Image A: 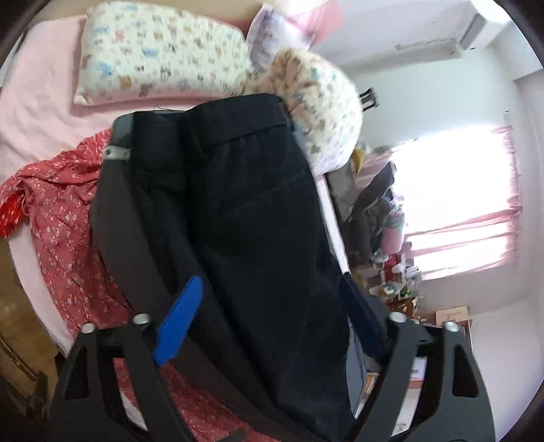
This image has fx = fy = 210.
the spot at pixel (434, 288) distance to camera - 213 cm.
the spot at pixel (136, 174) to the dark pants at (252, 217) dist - 12 cm.
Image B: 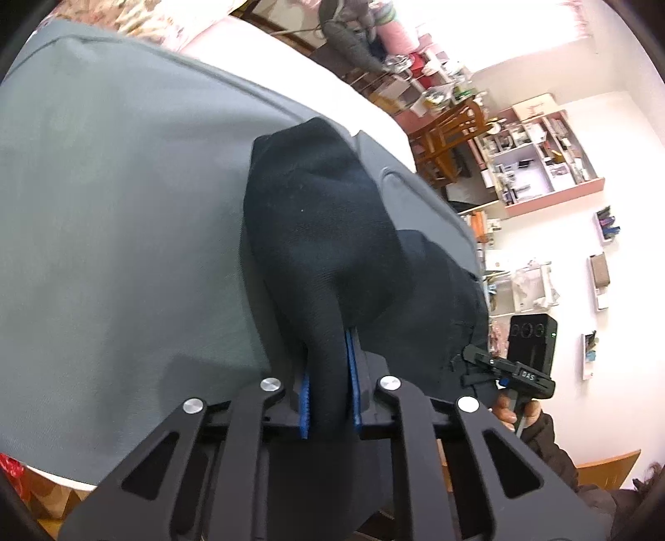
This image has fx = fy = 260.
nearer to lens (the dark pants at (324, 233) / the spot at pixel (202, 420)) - The spot at pixel (202, 420).
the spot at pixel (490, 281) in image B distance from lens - 209 cm.
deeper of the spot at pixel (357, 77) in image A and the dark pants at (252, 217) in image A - The spot at pixel (357, 77) in image A.
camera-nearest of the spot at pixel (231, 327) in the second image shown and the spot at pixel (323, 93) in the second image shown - The spot at pixel (231, 327) in the second image shown.
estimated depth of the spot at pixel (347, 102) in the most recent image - 84 cm.
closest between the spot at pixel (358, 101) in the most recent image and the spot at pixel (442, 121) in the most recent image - The spot at pixel (358, 101) in the most recent image.
